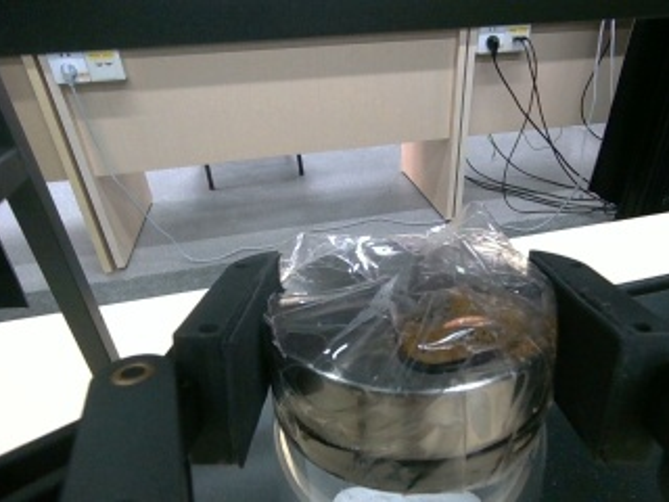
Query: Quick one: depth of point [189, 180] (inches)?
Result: 85.5 in.
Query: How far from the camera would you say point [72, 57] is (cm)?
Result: 119.6 cm.
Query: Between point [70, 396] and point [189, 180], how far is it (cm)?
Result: 204.1 cm.
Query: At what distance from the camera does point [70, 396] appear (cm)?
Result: 24.4 cm.
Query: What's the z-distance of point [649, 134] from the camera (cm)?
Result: 119.0 cm.
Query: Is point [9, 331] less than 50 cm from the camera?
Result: Yes.
